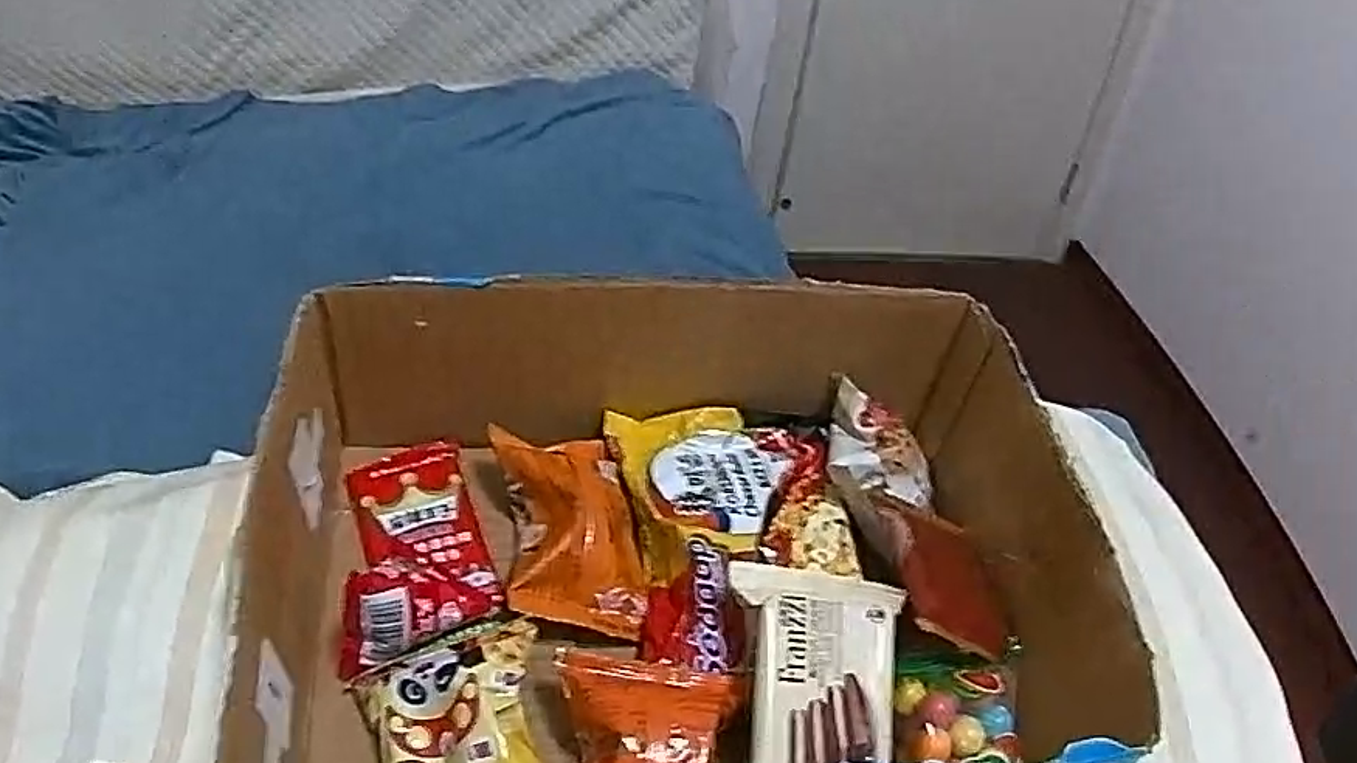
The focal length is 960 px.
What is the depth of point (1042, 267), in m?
2.132
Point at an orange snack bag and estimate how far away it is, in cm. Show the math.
Location: (577, 568)
Opposite edges: (518, 537), (631, 525)
Span in the image = sqrt((631 - 518)**2 + (537 - 525)**2) = 114 px
Physical span ~ 4.9 cm
Depth = focal length * physical span / span in the image = 960 * 4.9 / 114 = 41.3 cm
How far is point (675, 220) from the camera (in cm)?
110.8
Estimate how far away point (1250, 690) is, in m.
0.375
